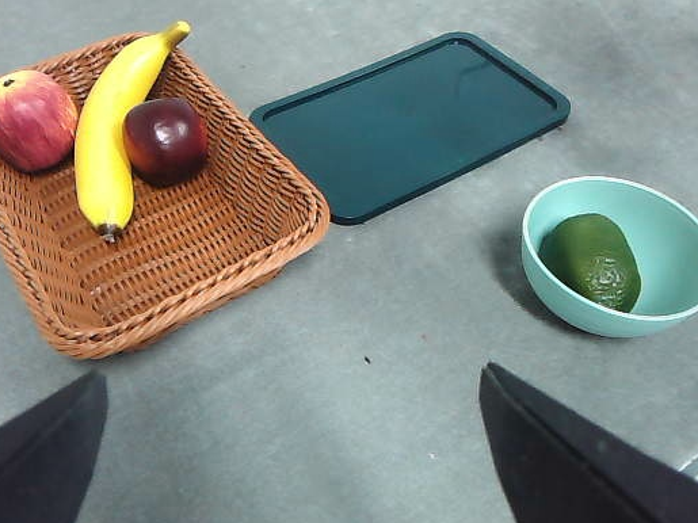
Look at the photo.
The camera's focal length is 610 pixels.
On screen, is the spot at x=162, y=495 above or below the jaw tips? below
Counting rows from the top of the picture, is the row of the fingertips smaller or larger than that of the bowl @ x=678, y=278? larger
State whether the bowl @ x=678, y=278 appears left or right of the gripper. right
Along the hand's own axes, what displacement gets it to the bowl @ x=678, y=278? 25.6 cm to the right, 10.1 cm down, 27.5 cm forward
